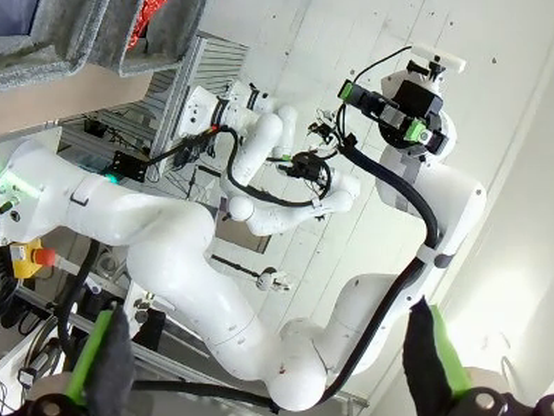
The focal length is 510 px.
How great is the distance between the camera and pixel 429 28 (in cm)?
314.6

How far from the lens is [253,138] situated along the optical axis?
6.163ft

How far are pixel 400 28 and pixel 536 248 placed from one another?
5.373 ft

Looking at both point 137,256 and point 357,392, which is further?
point 357,392

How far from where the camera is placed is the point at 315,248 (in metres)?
3.650

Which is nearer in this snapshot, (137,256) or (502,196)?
(137,256)

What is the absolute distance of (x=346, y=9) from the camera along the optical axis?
10.402ft

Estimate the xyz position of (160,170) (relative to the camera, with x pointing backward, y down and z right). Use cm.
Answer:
(-199.3, -14.7, -46.0)

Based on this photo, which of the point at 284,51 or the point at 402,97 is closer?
the point at 402,97

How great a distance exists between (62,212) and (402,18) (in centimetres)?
288.3

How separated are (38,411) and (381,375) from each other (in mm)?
3966

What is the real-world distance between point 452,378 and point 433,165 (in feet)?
2.255

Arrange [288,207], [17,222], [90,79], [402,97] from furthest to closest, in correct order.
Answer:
[288,207] → [17,222] → [90,79] → [402,97]

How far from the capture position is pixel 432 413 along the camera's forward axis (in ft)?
0.356

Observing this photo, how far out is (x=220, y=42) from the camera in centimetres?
214.9

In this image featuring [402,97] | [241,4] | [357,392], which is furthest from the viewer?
[357,392]

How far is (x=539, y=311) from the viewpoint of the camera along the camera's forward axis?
7.480 feet

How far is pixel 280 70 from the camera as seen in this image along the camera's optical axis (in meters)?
3.321

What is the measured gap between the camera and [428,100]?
661mm

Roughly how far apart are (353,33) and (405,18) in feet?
1.195

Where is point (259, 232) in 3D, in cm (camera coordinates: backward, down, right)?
(-188.8, 9.1, -6.4)

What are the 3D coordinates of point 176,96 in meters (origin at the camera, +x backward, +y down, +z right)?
(-1.832, -0.412, -0.369)

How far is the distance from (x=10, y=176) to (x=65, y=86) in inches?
9.92
